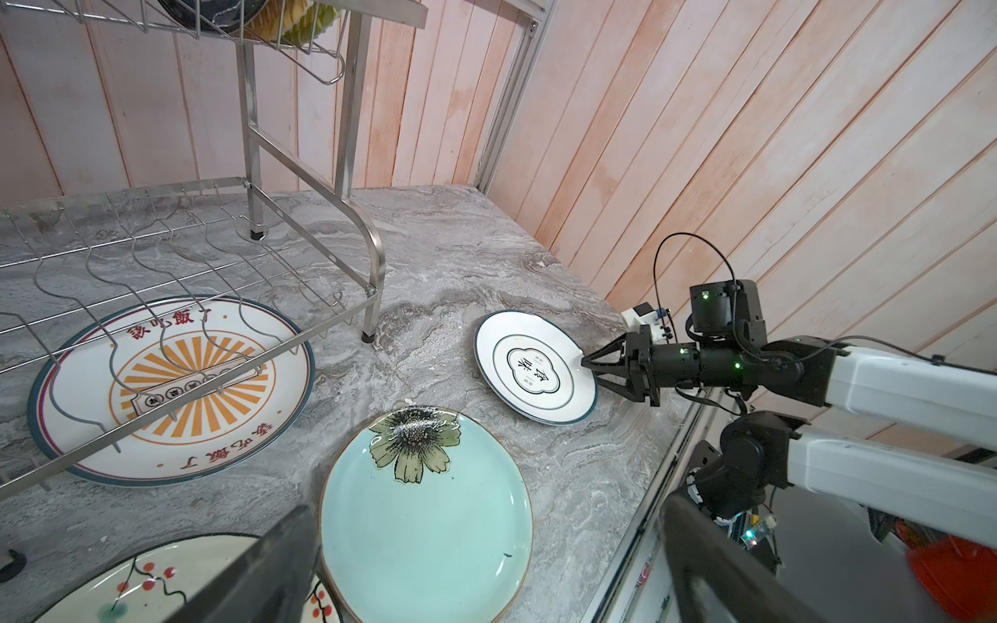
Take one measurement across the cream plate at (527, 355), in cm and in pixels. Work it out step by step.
Actual size ≈ 19.7 cm
Edge pixels: (482, 323), (589, 412)
Size in pixels = sqrt((589 - 482)^2 + (412 - 323)^2) = 139 px
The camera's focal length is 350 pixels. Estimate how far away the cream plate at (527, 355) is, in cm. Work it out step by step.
Distance from the camera = focal length * actual size / size in pixels = 350 * 19.7 / 139 = 49.6 cm
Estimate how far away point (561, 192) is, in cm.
83.7
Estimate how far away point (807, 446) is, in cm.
35.6
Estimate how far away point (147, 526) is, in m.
0.260
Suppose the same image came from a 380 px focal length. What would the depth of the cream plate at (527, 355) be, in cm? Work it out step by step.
Distance from the camera = focal length * actual size / size in pixels = 380 * 19.7 / 139 = 53.9 cm
